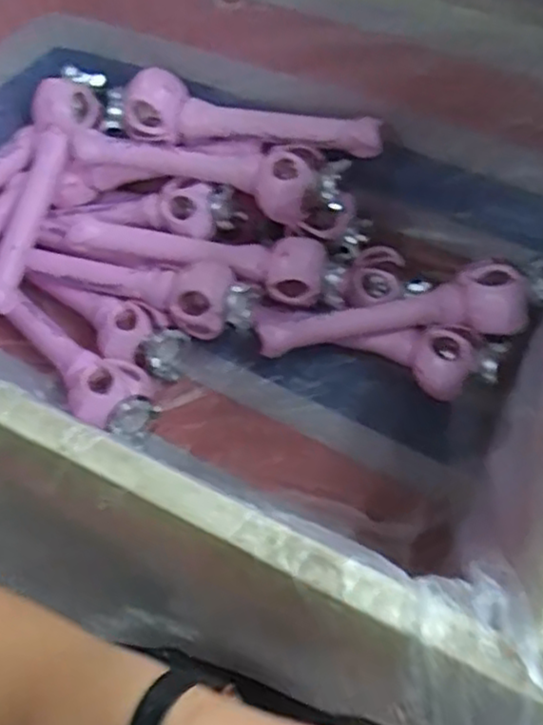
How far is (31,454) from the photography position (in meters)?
0.435

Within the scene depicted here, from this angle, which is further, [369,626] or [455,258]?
[455,258]

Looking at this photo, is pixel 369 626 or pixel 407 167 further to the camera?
pixel 407 167

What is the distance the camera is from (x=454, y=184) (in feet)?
2.868

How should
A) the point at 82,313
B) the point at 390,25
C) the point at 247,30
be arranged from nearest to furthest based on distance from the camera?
the point at 390,25 → the point at 247,30 → the point at 82,313

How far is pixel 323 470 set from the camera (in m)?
0.853

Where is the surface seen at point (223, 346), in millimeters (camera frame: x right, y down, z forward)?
(-64, -21, 947)

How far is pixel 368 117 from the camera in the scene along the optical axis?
0.837 m

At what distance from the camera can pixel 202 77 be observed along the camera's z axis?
90.1 centimetres

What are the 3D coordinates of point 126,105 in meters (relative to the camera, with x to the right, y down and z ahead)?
(-0.182, -0.324, 0.885)

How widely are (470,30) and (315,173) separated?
0.245 metres

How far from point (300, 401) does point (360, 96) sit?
37.7 cm

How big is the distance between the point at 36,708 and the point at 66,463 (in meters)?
0.155

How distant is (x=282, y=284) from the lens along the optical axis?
0.897 metres

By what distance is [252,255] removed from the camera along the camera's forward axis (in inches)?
35.43

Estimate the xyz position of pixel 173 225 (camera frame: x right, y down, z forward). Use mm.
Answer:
(-130, -182, 941)

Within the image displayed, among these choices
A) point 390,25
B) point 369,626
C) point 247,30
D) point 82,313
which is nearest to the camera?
point 369,626

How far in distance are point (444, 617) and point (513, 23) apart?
599 millimetres

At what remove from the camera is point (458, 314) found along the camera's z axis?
898 millimetres

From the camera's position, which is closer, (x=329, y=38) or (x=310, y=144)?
(x=329, y=38)

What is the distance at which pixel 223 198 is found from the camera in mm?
922

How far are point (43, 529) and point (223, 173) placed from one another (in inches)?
21.45

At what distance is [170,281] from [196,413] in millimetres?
169
